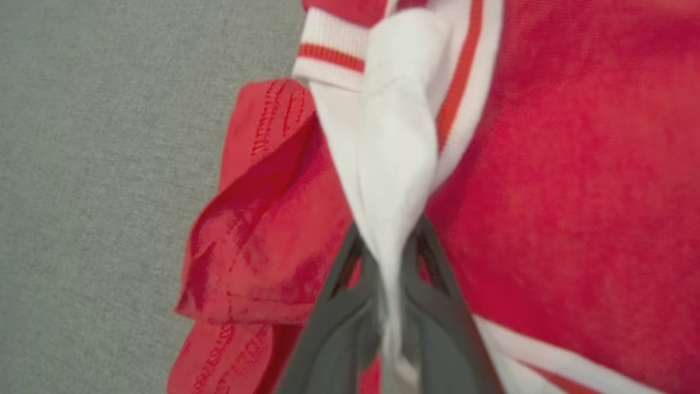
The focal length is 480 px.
How far is the point at x=89, y=304 from me, looking through this camera in centimeters? Digits only. 24.7
Distance of the point at x=32, y=288 from the lens in centimeters? Digits only. 25.6
the depth at the point at x=130, y=276 in centimeters? Digits only. 23.7
When you look at this picture and think about how far things are from the camera, which would you say is nearer, the point at x=20, y=313 or the point at x=118, y=27? point at x=20, y=313
Using depth, how far is the point at x=118, y=205 from the point at x=32, y=288 in centimeters? Digits only. 6.6
Where along the depth axis is the point at x=104, y=102, counting from the camera in centimeters? Digits only. 27.2
Any idea how far the point at x=130, y=276 is from the point at x=20, y=313 in centimeters? Digits only. 6.6
Measure the straight-line distance from the point at x=118, y=27 to the point at x=104, y=102. (Unit: centimeters) Digits only. 5.3
